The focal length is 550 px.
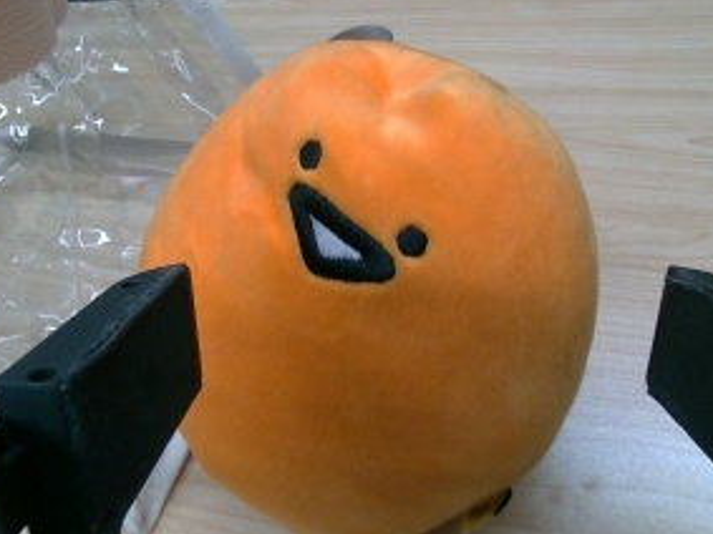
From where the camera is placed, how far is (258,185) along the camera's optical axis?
0.12 m

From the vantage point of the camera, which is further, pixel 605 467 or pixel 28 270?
pixel 28 270

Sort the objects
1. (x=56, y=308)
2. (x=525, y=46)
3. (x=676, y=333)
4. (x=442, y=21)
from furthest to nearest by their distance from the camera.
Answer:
(x=442, y=21) > (x=525, y=46) > (x=56, y=308) > (x=676, y=333)

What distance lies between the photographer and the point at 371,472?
124mm

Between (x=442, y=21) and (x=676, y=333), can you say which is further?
(x=442, y=21)

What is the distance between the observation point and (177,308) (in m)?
0.09

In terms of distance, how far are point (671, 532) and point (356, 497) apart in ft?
0.35

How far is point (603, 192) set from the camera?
0.826 ft

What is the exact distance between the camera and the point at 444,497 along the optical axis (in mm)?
126

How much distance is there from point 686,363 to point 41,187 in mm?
370

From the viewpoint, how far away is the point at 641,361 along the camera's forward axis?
199mm

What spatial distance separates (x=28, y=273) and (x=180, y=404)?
0.858ft

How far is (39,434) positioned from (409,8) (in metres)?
0.40

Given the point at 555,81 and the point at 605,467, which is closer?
the point at 605,467

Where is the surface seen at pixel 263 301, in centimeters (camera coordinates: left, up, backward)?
(2.0, -0.7, -12.1)

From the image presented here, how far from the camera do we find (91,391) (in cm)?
6.8

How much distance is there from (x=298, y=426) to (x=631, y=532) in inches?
4.63

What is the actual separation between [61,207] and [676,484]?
34.0cm

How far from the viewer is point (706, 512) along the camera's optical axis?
0.17 m

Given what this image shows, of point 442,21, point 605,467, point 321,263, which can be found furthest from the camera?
point 442,21

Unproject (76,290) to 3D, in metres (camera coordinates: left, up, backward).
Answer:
(0.144, -0.012, -0.288)

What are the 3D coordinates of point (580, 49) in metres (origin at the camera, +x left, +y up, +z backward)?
(-0.134, 0.130, -0.322)

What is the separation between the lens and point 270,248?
119 millimetres
